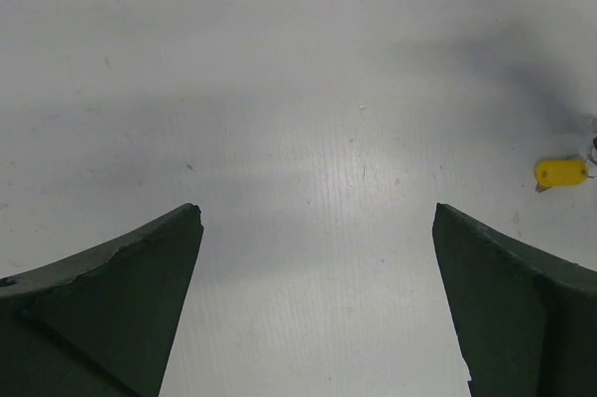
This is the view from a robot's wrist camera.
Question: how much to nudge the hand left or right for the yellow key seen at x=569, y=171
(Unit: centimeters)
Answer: Right: 21.4cm.

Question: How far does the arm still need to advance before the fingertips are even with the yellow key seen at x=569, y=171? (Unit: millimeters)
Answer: 126mm.

